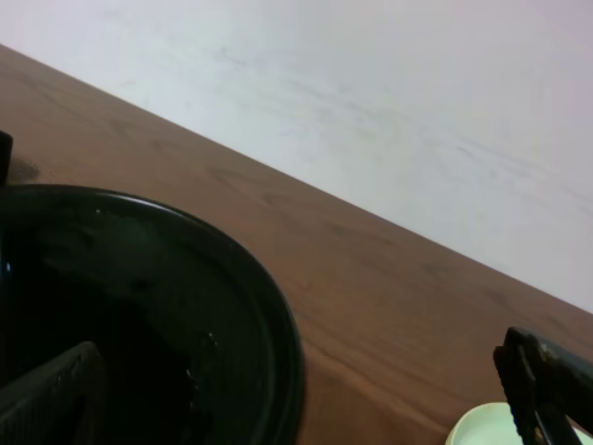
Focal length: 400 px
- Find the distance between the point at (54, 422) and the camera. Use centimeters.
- roughly 7.8 cm
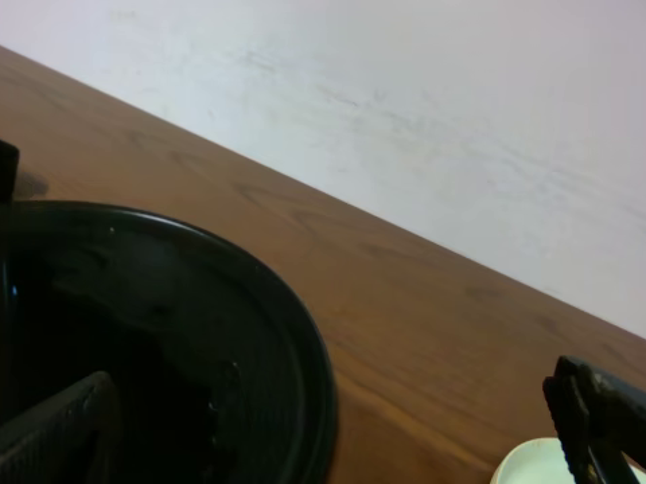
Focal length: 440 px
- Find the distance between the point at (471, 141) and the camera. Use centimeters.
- roughly 55.1 cm
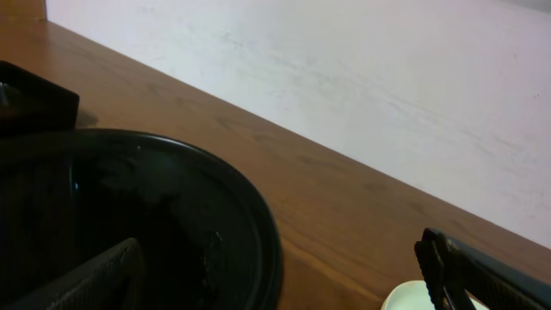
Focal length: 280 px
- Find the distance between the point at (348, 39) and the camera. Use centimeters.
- roughly 53.5 cm
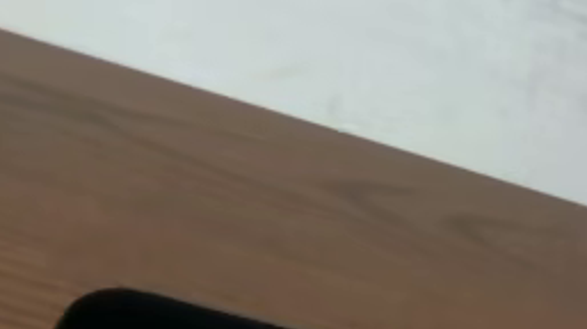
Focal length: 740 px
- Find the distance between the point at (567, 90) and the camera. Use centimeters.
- roughly 57.0 cm
